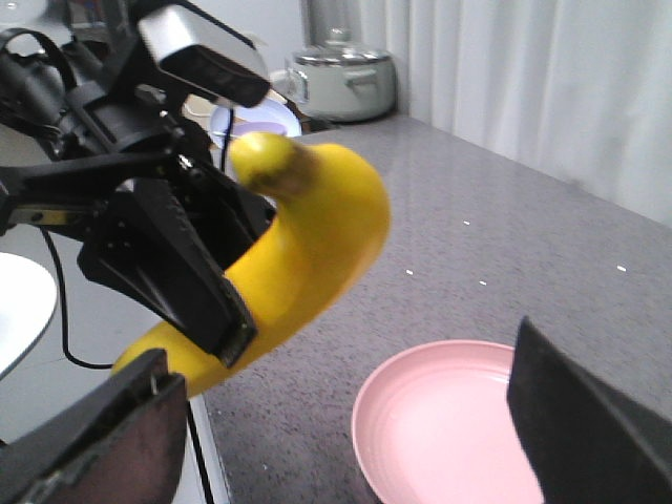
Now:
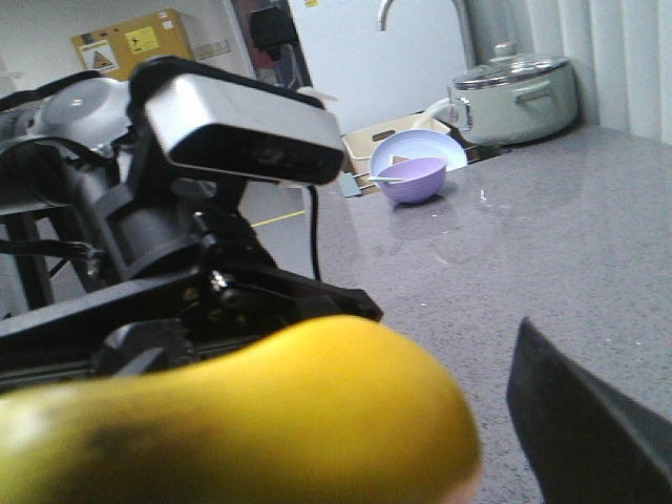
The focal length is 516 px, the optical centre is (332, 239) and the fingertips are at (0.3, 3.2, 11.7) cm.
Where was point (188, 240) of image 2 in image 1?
[162, 130]
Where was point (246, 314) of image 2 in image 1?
[191, 196]
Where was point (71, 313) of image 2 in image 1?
[76, 169]
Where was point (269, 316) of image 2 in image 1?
[212, 199]
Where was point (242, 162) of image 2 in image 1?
[203, 78]
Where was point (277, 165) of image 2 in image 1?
[225, 85]
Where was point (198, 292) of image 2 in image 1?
[165, 170]
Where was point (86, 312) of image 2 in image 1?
[87, 170]
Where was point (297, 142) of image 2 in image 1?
[245, 70]
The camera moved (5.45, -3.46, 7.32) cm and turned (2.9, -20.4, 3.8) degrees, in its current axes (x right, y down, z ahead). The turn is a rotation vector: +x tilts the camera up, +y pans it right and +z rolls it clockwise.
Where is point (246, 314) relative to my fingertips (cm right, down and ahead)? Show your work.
In image 1: (191, 196)
Lens distortion: small
Without the rotation = (191, 196) rotated by (-2.9, 20.4, -3.8) degrees = (377, 227)
Parallax in x = 377 - 246 = 131 px
Pixels from centre = 377 - 332 = 45 px
Depth = (focal length * move right - pixels from centre * move ahead) / parallax = (516 * 5.45 - 45 * 7.32) / 131 = (2812.2 - 329.4) / 131 = 2482.8 / 131 = 19.0 cm
Right of the camera = (x - centre x) * depth / focal length = (246 - 332) * 19.0 / 516 = -3.2 cm
Down from the camera = (y - centre y) * depth / focal length = (314 - 239) * 19.0 / 516 = 2.8 cm
From the fingertips = (right, down, depth) - fingertips = (-3.2, 2.8, 19.0) - (0.3, 3.2, 11.7) = (-3.5, -0.4, 7.3) cm
Between the fingers? no
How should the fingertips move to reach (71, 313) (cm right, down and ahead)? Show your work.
In image 1: (76, 169)
Lens distortion: small
Without the rotation = (76, 169) rotated by (-2.9, 20.4, -3.8) degrees = (276, 211)
Parallax in x = 276 - 71 = 205 px
Pixels from centre = 276 - 332 = -56 px
Depth = (focal length * move right - pixels from centre * move ahead) / parallax = (516 * 5.45 - (-56) * 7.32) / 205 = (2812.2 - (-409.92)) / 205 = 3222.12 / 205 = 15.7 cm
Right of the camera = (x - centre x) * depth / focal length = (71 - 332) * 15.7 / 516 = -7.9 cm
Down from the camera = (y - centre y) * depth / focal length = (313 - 239) * 15.7 / 516 = 2.3 cm
From the fingertips = (right, down, depth) - fingertips = (-7.9, 2.3, 15.7) - (0.3, 3.2, 11.7) = (-8.2, -0.9, 4.0) cm
Between the fingers? no
